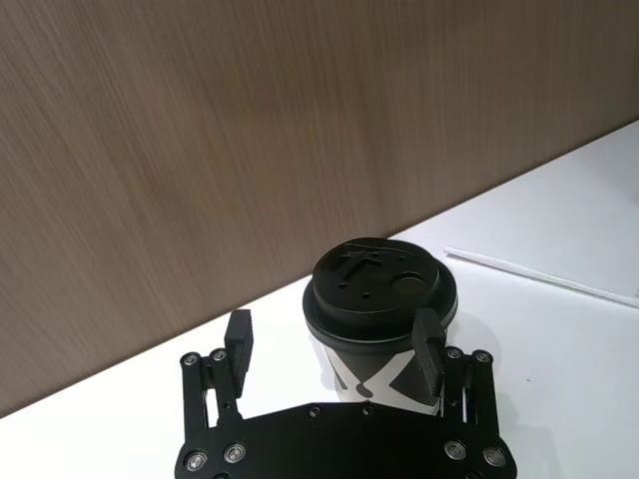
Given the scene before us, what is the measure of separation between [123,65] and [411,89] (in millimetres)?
267

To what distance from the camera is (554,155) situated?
21.48 inches

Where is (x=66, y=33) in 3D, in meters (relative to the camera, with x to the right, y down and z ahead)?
(-0.171, -0.141, 0.264)

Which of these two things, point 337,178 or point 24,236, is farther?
point 337,178

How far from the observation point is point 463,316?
0.304 meters

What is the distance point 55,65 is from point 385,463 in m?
0.314

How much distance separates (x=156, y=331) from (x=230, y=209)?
14.0 centimetres

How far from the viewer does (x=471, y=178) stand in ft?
1.607

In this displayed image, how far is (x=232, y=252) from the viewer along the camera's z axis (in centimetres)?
38.3

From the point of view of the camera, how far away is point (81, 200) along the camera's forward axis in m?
0.306

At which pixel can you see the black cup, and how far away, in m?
(378, 319), 0.194 m

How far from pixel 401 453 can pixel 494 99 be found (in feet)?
1.481

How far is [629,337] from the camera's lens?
0.871 ft

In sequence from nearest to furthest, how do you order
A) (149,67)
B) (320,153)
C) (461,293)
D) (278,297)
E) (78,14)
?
(78,14) → (149,67) → (461,293) → (320,153) → (278,297)

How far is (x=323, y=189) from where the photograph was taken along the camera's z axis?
40.1 cm

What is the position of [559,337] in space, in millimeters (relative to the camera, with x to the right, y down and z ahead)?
(169, 68, 273)

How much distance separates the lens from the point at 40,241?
1.000 ft

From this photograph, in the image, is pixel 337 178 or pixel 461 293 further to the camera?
pixel 337 178
